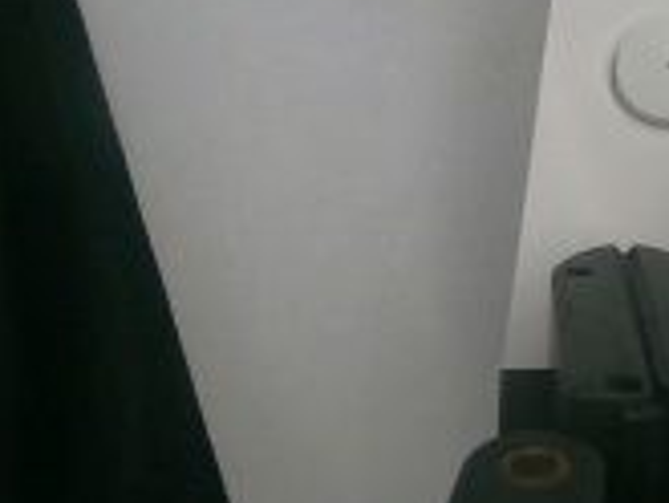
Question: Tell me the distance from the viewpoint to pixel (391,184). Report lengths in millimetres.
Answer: 148 mm.

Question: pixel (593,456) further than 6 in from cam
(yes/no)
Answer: no

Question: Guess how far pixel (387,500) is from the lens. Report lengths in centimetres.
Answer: Somewhere near 14.1 cm.

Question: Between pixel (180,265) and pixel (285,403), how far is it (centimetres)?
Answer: About 2.9 cm apart.

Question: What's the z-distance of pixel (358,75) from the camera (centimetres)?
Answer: The depth is 15.2 cm.

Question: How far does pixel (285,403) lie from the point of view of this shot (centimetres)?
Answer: It's roughly 14.7 cm from the lens.

